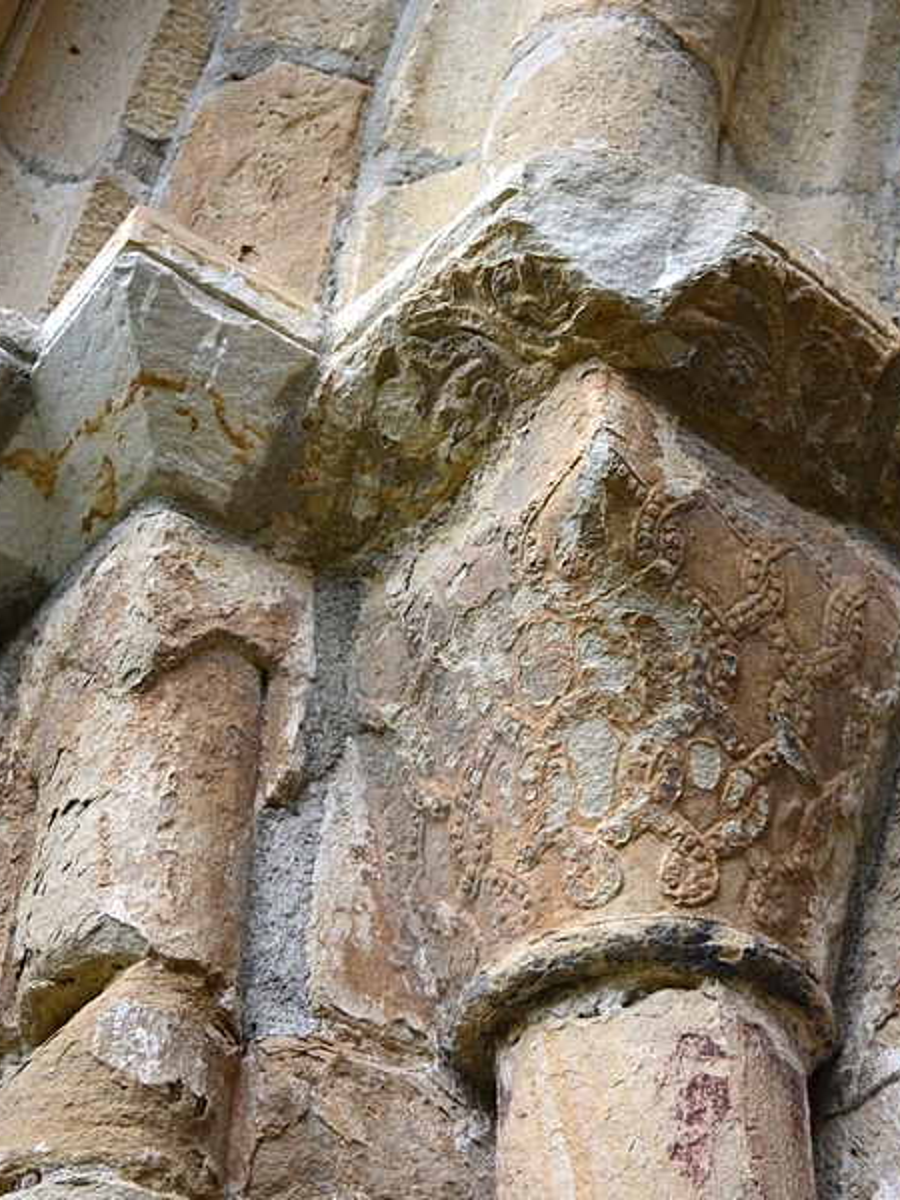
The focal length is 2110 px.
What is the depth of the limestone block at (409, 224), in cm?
222.7
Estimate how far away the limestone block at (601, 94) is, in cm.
211.5
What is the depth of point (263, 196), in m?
2.297
